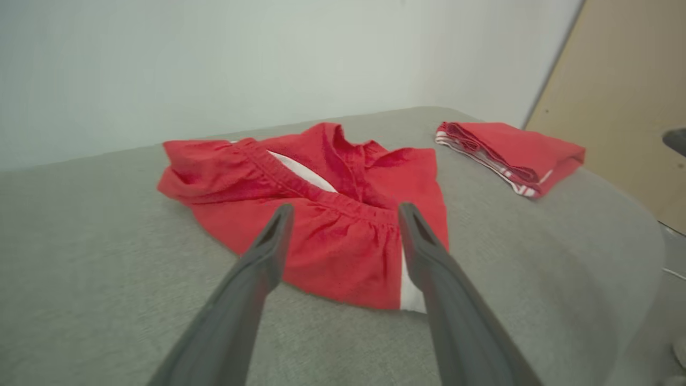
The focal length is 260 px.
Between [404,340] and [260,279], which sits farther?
[404,340]

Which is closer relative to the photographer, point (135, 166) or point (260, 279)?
point (260, 279)

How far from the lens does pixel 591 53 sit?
0.945 metres

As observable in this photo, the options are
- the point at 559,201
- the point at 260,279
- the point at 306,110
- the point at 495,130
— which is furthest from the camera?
the point at 306,110

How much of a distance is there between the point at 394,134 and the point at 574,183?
0.281 m

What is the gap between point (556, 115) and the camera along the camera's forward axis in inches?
43.85

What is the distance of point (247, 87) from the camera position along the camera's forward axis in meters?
0.519

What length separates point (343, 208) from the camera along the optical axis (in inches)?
7.97

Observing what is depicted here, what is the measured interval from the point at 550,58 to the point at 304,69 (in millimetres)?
1068

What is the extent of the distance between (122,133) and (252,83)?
0.828ft

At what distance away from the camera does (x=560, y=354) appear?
0.608 feet

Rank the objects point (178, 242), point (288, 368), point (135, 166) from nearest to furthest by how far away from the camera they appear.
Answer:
point (288, 368) < point (178, 242) < point (135, 166)

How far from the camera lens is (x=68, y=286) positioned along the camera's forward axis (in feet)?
0.540

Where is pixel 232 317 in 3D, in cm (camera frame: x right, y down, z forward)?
(-2.8, 2.8, 6.4)

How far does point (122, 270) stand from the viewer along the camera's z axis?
178 mm

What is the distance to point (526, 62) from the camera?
37.03 inches

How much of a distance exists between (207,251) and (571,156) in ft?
1.634

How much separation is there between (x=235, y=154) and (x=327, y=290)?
0.408 feet

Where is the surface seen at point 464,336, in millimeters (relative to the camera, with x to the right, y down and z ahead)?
(29, 31, 61)

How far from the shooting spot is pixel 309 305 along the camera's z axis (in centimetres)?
18.1

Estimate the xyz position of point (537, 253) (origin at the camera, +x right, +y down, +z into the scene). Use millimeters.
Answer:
(195, 49, 254)

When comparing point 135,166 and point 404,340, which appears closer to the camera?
point 404,340

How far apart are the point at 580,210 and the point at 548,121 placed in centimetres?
110.4
